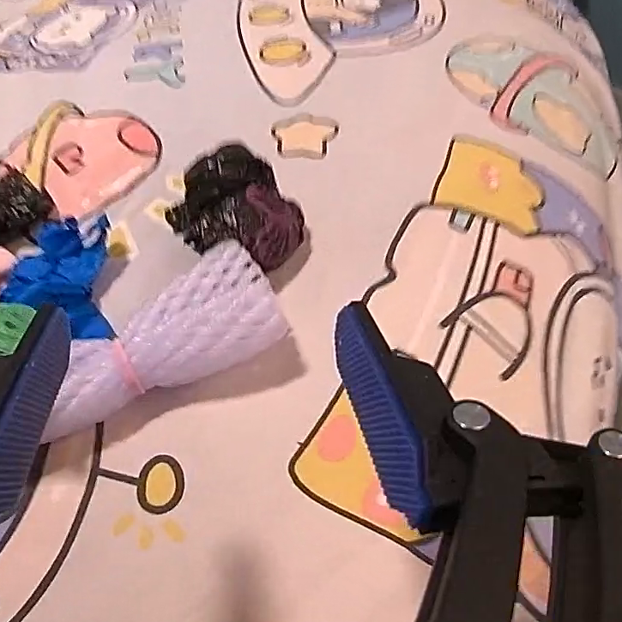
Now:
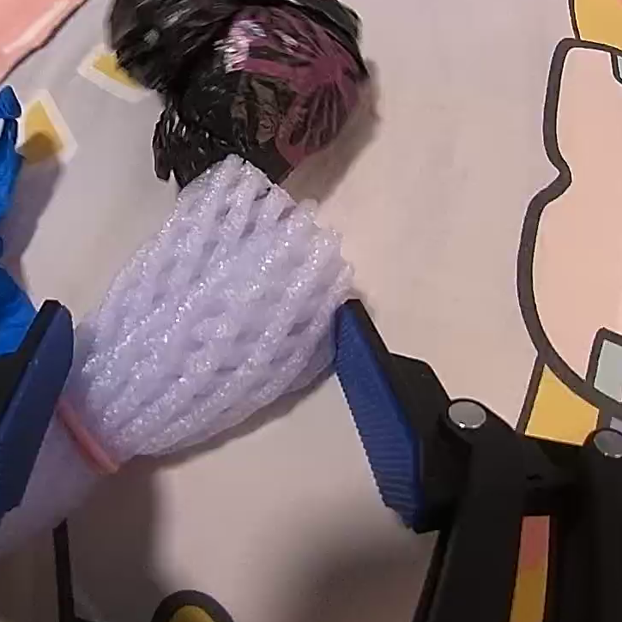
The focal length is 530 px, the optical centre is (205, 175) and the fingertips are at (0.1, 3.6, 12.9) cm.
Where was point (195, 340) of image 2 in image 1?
[191, 333]
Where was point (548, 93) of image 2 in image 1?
[397, 234]
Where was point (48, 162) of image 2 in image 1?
[121, 258]
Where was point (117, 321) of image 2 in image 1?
[150, 317]
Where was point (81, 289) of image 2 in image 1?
[132, 316]
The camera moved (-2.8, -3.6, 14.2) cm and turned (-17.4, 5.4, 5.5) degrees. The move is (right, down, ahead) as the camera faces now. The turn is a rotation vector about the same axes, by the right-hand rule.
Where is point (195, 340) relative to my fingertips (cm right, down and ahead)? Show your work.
Match in image 1: (191, 333)
Lens distortion: small
With the camera's turn undone = (191, 333) rotated by (17.4, -5.4, -5.5) degrees = (149, 171)
Parallax in y = 171 - 340 = -169 px
Pixels from centre = 171 - 175 = -4 px
Depth = (focal length * move down - pixels from centre * move ahead) / parallax = (530 * (-3.6) - (-4) * 14.2) / (-169) = (-1908 - (-56.8)) / (-169) = -1851.2 / (-169) = 11.0 cm
Right of the camera = (x - centre x) * depth / focal length = (195 - 205) * 11.0 / 530 = -0.2 cm
Down from the camera = (y - centre y) * depth / focal length = (340 - 175) * 11.0 / 530 = 3.4 cm
Offset = (right, down, depth) - fingertips = (-0.2, 3.4, 11.0) - (0.1, 3.6, 12.9) = (-0.3, -0.2, -1.9) cm
Is that point where the fingertips would close? yes
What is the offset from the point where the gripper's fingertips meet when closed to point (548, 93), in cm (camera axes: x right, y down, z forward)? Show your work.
Match in image 1: (397, 234)
Lens distortion: too large to triangulate
Depth: about 13.6 cm
Right of the camera: about 10.5 cm
Down from the camera: about -2.5 cm
Offset = (right, down, depth) - fingertips = (10.5, -2.5, 13.6) - (0.1, 3.6, 12.9) = (10.4, -6.1, 0.7) cm
Is that point where the fingertips would close? no
